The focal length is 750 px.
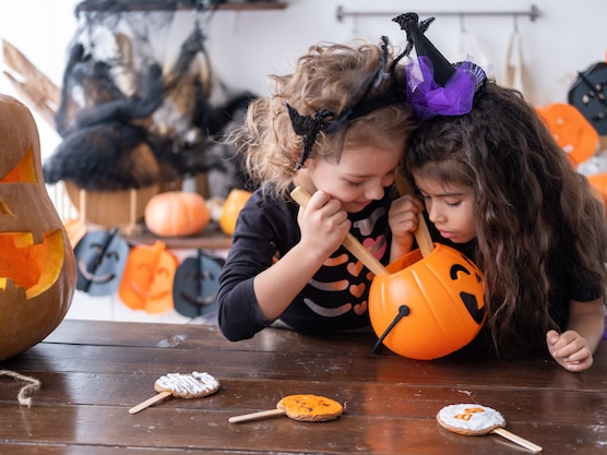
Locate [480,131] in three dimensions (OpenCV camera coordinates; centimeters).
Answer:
(28, -15, 116)

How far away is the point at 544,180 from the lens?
48.0 inches

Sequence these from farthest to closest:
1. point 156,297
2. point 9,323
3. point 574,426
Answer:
point 156,297
point 9,323
point 574,426

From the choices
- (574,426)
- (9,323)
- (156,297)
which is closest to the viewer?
(574,426)

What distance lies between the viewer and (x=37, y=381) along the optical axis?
1081mm

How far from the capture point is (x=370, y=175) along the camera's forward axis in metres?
1.17

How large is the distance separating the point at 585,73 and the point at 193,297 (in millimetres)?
1549

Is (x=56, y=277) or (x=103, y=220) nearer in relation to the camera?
(x=56, y=277)

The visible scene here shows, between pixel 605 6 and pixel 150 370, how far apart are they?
240cm

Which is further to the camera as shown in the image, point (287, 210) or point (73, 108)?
point (73, 108)

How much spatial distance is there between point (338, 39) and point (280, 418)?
2.18 m

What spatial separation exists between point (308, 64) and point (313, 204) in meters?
0.22

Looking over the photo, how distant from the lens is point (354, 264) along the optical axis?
4.53ft

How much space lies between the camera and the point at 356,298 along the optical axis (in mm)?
1396

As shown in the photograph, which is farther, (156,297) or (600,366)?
(156,297)

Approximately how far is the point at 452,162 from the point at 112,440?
0.64 meters

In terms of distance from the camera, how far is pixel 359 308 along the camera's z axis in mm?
1400

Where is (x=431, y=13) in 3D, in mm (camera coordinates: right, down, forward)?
(490, -818, 2860)

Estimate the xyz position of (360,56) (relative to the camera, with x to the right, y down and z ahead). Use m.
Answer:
(0.09, -0.27, 1.20)

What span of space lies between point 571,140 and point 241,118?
1158mm

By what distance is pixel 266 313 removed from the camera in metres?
1.22

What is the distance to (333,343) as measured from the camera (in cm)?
130

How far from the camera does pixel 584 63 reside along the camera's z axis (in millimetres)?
2837
